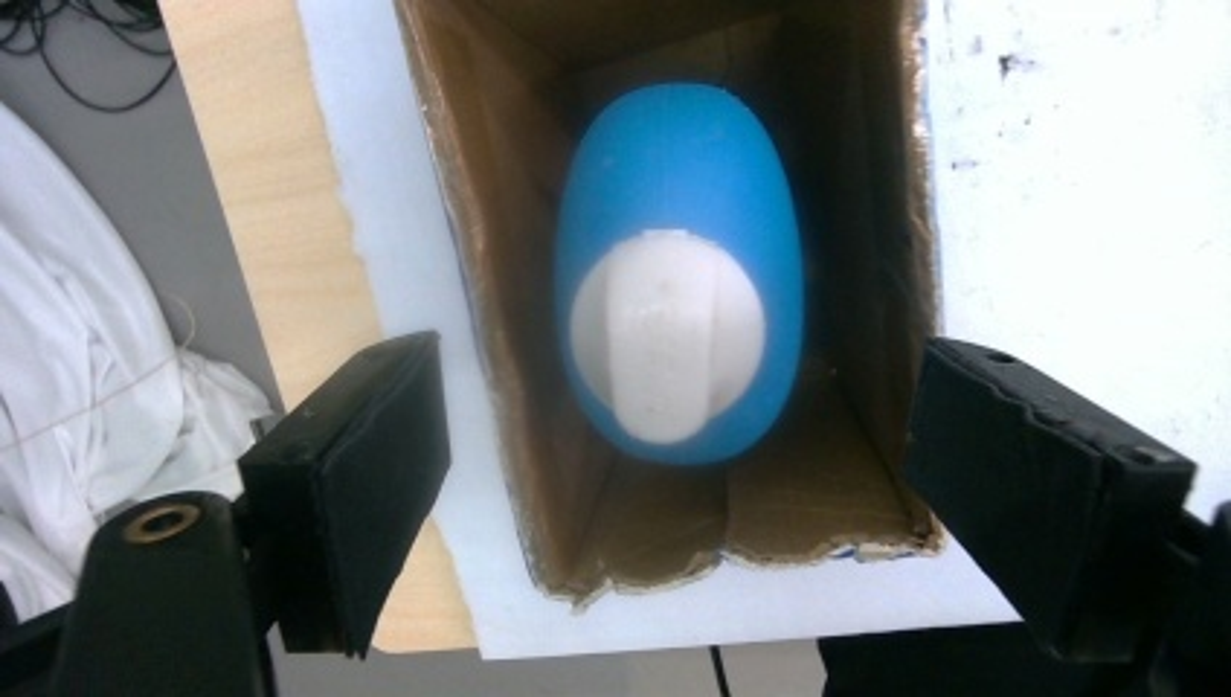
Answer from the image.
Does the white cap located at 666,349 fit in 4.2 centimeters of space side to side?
yes
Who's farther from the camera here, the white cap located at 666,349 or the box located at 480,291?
the box
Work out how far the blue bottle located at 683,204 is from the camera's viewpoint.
around 11.5 centimeters
